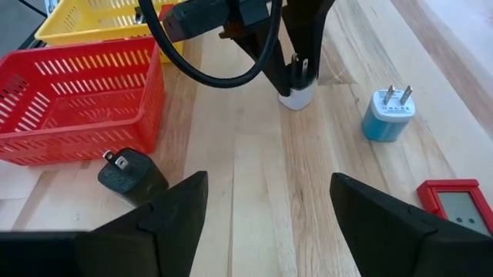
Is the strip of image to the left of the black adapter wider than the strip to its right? no
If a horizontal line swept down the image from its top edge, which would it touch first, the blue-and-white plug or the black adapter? the blue-and-white plug
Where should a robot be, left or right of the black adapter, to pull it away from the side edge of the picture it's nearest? right
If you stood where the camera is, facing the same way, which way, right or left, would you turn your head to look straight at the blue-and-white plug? right
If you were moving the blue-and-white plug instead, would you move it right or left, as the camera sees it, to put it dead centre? left
